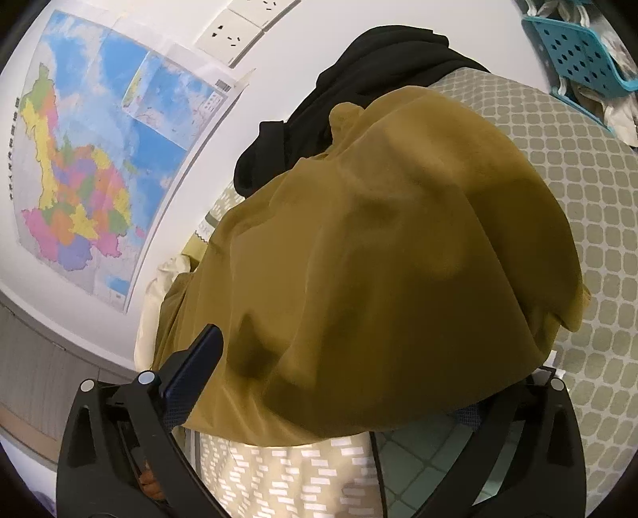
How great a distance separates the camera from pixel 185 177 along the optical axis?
0.48 m

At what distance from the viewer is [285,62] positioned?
38.3cm

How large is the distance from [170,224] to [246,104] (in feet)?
1.14

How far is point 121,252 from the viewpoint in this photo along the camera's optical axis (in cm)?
57.0

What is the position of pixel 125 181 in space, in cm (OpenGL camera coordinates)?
(-46.8, 19.2, -43.9)

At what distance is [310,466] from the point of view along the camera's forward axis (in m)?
0.13

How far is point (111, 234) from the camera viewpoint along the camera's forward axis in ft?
1.70

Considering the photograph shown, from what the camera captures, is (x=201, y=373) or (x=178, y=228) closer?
(x=201, y=373)

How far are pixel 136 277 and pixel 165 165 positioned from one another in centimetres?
41.5

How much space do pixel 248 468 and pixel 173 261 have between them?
58.5 centimetres

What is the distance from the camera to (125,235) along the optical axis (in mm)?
530

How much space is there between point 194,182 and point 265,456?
1.768ft

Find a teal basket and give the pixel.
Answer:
(578, 51)

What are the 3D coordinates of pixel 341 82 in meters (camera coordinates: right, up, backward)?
(0.027, 0.216, -0.243)

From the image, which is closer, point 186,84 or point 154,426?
point 154,426

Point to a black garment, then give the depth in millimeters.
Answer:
(359, 87), 225 millimeters

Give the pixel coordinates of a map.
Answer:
(91,159)

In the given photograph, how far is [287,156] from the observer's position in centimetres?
33.0

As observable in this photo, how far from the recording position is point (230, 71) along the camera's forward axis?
0.37 m

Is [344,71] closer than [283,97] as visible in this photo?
Yes
